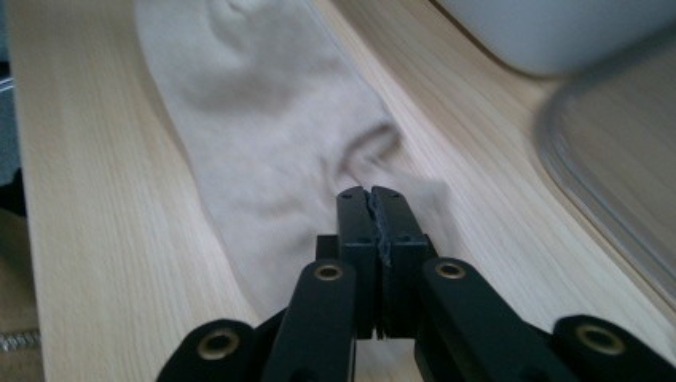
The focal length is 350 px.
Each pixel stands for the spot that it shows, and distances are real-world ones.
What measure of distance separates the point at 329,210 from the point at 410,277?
79 millimetres

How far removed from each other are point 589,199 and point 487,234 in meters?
0.043

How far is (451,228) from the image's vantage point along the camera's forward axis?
0.136 metres

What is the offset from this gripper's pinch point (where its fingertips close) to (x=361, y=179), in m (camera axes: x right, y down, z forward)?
(0.001, -0.011, 0.032)

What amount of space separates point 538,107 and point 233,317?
15.8 cm

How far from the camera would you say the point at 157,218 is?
0.147 meters

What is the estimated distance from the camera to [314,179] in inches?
5.81

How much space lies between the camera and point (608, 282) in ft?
0.407

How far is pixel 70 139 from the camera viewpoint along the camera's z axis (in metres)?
0.168

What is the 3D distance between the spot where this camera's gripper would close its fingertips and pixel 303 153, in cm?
5.2

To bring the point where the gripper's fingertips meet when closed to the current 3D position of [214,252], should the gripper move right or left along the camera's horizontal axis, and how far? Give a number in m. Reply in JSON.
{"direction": "left", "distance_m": 0.058}

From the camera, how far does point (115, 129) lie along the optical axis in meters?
0.169

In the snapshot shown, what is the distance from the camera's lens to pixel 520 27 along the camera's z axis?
14.2 centimetres

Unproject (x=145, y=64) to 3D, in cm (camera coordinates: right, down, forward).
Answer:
(-10.4, -6.8, 18.6)

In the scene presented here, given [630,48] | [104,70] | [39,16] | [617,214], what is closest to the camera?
[617,214]

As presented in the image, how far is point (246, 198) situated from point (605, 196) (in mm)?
145

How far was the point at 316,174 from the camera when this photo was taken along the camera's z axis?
148 millimetres

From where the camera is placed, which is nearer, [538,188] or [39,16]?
[538,188]

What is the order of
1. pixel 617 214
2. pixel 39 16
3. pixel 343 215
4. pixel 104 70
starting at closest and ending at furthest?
pixel 343 215, pixel 617 214, pixel 104 70, pixel 39 16

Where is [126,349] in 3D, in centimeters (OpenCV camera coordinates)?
(-7.7, 5.8, 12.6)

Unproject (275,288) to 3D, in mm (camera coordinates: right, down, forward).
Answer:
(-24, 37, 131)

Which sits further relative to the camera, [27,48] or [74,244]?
[27,48]

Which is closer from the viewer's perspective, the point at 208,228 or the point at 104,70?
the point at 208,228

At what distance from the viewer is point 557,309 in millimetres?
122

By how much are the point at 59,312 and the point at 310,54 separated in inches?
5.96

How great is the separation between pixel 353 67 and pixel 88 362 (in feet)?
0.536

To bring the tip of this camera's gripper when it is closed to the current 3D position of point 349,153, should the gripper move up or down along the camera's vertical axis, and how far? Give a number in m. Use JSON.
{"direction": "up", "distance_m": 0.023}
